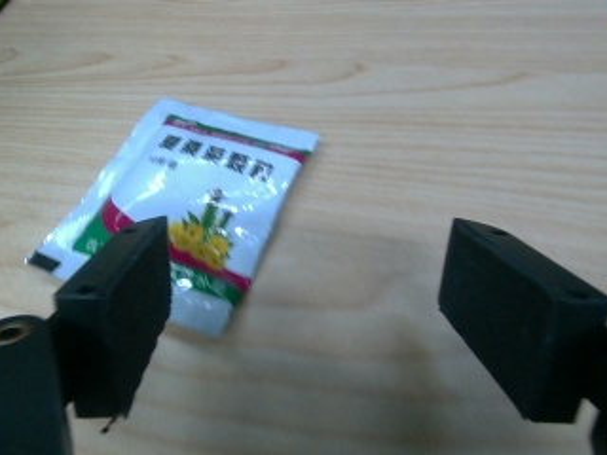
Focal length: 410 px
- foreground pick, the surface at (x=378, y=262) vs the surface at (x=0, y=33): surface at (x=378, y=262)
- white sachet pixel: (x=190, y=207)
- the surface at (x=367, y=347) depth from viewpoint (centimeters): 11.8
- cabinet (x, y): no cabinet in view
